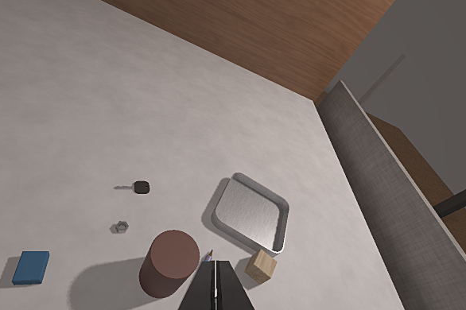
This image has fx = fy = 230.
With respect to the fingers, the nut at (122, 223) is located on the left.
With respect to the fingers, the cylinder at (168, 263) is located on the left.
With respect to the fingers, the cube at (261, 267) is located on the right.
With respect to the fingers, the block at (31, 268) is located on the left.
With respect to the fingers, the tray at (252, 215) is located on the right.
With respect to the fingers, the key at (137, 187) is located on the left.
